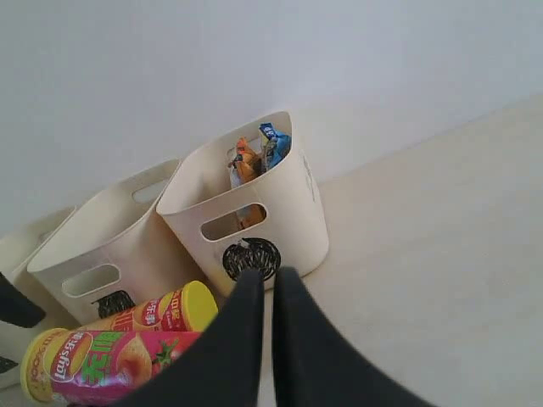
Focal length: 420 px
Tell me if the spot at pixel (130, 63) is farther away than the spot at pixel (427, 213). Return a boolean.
True

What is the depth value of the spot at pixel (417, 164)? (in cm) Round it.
~61 centimeters

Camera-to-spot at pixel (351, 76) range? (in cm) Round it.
~62 centimeters

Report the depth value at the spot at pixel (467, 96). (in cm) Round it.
~63 centimeters

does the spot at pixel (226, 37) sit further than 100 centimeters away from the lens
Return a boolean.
False

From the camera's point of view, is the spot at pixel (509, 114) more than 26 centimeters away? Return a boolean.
True

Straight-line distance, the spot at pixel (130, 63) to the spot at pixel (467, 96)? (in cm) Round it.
~50 centimeters

